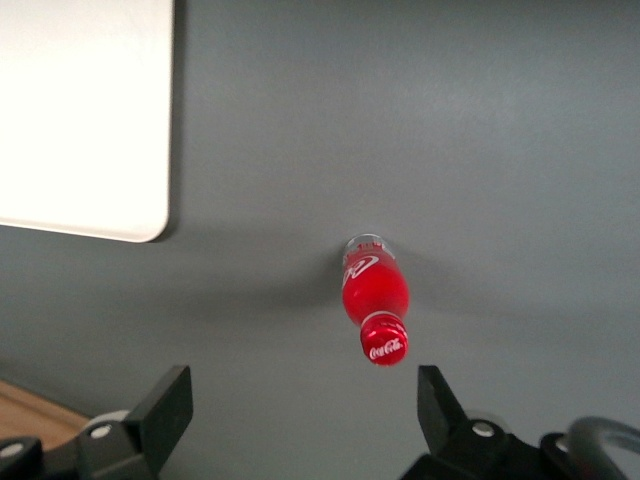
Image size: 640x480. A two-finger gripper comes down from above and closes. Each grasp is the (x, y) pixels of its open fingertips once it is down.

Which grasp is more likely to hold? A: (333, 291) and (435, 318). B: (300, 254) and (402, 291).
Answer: A

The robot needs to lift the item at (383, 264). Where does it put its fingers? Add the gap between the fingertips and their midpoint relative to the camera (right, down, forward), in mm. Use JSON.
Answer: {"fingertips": [[340, 321], [417, 302]], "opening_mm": 50, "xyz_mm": [34, 45, 245]}

